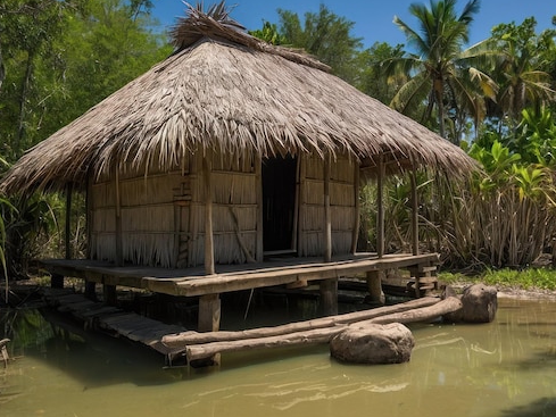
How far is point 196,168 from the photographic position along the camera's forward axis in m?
7.12

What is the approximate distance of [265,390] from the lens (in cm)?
494

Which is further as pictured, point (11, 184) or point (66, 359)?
point (11, 184)

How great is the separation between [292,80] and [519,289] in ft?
22.4

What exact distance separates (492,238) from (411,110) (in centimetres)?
825

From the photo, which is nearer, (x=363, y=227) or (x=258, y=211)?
(x=258, y=211)

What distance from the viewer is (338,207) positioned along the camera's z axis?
364 inches

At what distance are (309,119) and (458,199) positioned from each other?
26.4ft

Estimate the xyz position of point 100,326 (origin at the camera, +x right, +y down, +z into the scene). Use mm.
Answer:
(-2526, 1683, 7169)

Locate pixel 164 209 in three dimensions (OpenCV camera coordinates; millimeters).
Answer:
(-1694, 16, 7491)

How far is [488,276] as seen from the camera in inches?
478

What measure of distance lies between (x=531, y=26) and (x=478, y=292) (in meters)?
24.2

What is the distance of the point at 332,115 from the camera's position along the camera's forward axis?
7.64 metres

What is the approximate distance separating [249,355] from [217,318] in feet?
2.16

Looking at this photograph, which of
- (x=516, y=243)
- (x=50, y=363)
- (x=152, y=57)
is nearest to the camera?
(x=50, y=363)

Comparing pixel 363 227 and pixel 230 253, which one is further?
pixel 363 227

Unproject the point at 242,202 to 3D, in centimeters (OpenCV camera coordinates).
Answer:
(-54, -9, 765)

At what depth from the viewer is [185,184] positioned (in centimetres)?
717

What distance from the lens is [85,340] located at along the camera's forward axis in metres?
7.24

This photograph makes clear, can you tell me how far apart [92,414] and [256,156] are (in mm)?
4417

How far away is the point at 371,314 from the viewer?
7056mm

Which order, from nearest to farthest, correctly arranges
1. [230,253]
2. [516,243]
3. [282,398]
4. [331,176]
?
[282,398], [230,253], [331,176], [516,243]

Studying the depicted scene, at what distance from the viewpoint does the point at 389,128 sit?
8179 mm
